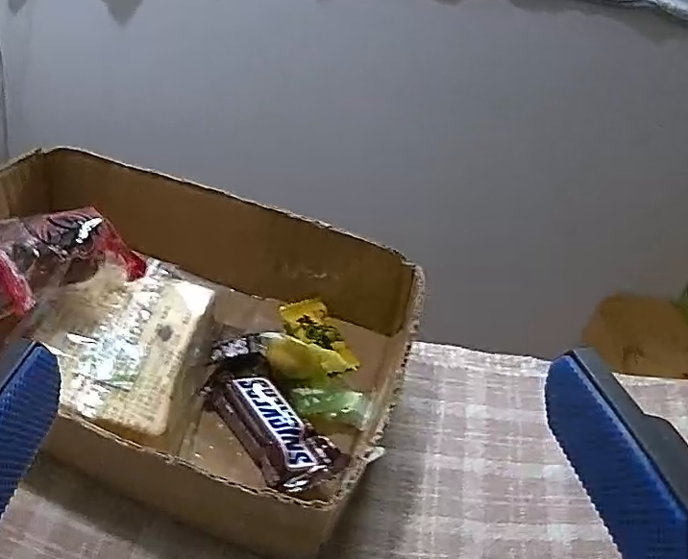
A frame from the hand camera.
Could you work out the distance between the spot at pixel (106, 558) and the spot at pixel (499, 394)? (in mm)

I'd say 228 mm.

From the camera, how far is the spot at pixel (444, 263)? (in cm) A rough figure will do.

Around 83 cm.

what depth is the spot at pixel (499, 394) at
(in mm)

337 mm, roughly.

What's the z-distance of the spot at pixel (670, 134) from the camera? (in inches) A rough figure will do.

I'd estimate 27 in.

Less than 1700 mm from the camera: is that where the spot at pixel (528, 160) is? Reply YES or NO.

YES

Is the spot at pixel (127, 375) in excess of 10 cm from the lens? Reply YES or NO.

YES

